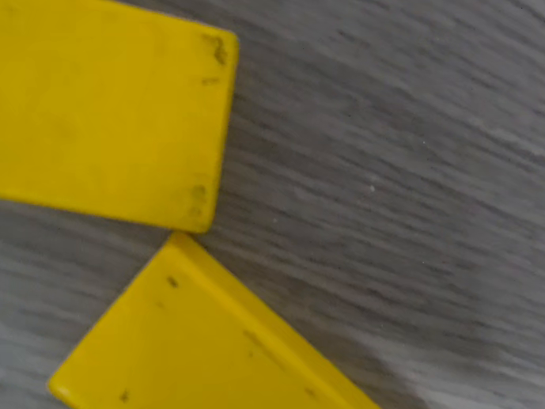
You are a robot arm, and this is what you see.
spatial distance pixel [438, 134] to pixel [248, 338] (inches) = 2.0
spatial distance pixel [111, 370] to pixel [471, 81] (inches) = 3.1
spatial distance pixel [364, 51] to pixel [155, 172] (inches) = 1.7
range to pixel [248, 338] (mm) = 88
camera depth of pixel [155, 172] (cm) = 8.3
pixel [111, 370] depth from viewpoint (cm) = 8.7
